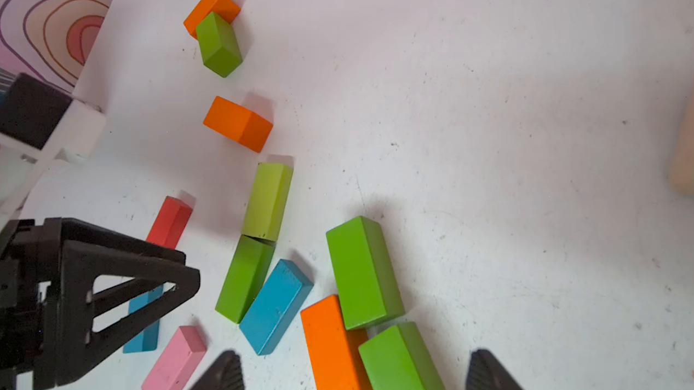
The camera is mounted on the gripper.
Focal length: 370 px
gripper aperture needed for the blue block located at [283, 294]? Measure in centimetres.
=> roughly 3.3 centimetres
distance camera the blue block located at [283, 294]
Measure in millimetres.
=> roughly 276 millimetres
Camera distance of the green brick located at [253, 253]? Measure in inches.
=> roughly 11.8 inches
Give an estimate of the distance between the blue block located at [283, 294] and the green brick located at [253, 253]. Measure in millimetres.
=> roughly 44 millimetres
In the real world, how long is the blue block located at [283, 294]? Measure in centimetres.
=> roughly 6.4 centimetres
